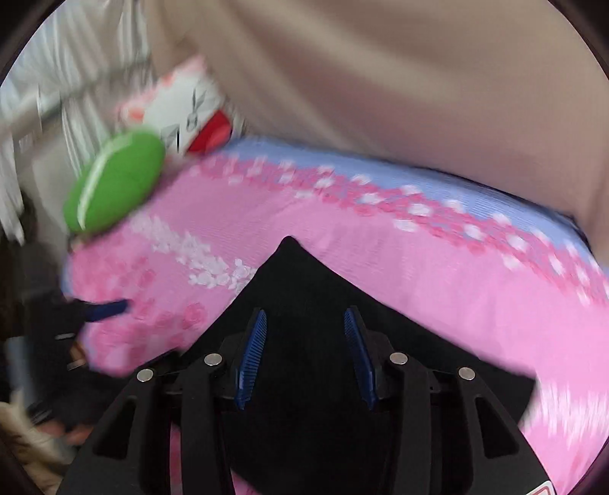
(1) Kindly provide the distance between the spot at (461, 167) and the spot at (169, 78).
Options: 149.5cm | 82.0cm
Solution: 82.0cm
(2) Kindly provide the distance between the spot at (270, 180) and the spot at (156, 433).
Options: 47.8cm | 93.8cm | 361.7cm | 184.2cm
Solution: 47.8cm
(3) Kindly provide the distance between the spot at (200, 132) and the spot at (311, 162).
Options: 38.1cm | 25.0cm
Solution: 38.1cm
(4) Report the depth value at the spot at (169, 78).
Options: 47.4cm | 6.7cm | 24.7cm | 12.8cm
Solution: 47.4cm
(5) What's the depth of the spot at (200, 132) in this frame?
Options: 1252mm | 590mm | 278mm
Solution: 590mm
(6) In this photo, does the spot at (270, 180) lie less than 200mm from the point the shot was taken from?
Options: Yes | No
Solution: No
